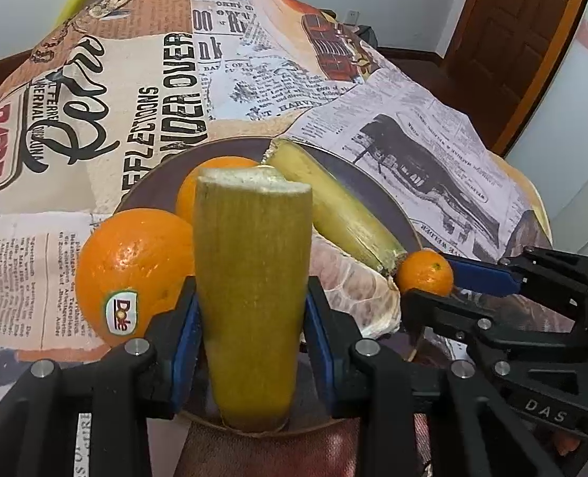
Is the surface at (395, 158) or the surface at (344, 13) the nearer one?
Answer: The surface at (395, 158)
Does the surface at (441, 119) appear closer to the camera than the surface at (37, 224) in this picture?
Answer: No
Tell me the distance between the camera and the surface at (48, 439).
Answer: 4.2 cm
